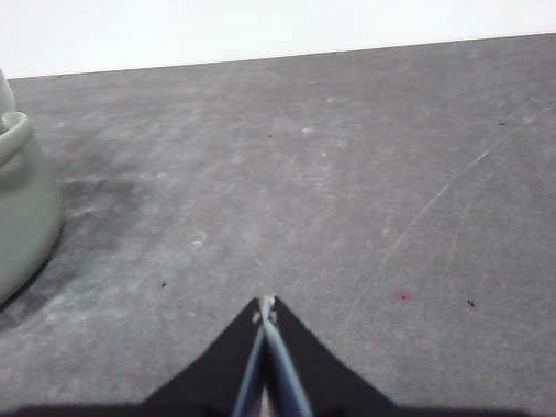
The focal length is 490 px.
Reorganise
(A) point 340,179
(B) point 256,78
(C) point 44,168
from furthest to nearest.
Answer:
(B) point 256,78 > (A) point 340,179 > (C) point 44,168

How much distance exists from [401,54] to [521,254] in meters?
0.449

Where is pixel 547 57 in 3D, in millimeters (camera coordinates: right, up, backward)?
(321, 180, -603)

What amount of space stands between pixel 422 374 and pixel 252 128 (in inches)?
13.97

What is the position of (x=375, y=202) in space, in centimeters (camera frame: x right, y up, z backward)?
(7.6, 0.5, -38.8)

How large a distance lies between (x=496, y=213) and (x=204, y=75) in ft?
1.662

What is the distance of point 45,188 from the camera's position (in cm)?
34.9

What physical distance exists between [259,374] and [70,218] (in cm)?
36.4

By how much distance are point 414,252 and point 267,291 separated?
0.101 meters

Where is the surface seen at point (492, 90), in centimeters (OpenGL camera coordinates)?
(23.0, 12.6, -54.0)

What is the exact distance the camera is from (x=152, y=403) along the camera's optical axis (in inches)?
3.06

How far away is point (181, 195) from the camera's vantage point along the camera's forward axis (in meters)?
0.438

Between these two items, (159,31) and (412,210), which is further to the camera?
(159,31)

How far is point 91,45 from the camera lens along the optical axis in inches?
31.86

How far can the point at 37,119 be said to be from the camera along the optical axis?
2.177ft

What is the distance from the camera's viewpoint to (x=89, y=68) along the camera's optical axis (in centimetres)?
83.4

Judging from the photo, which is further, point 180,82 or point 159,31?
point 159,31

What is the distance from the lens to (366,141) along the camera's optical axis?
1.576ft

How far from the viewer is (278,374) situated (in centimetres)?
10.1

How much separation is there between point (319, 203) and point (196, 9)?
0.485 metres

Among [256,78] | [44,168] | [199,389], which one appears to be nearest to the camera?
[199,389]

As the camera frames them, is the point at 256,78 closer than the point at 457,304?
No

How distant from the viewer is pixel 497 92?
0.533m
